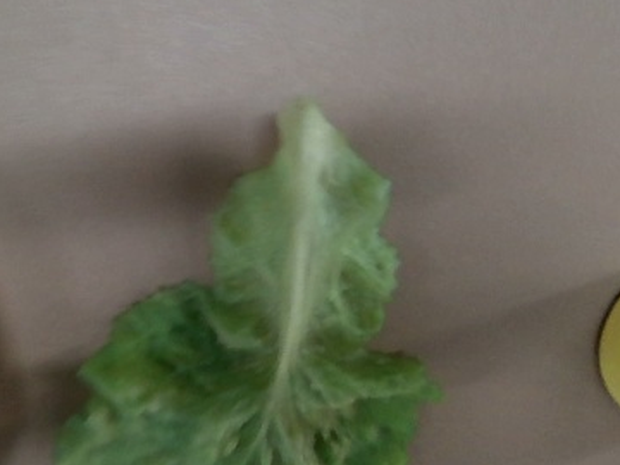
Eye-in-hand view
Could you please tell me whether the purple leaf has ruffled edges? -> Ruffled, yes, but it's green.
Estimate how far from the lens the spot at pixel column 612, row 431 is. Use m. Just the number. -> 0.255
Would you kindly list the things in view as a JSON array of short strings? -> ["leafy vegetable", "yellow rounded object", "plain greyish surface"]
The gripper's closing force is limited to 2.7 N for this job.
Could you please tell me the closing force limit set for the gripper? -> 2.7 N
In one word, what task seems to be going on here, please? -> Grasping
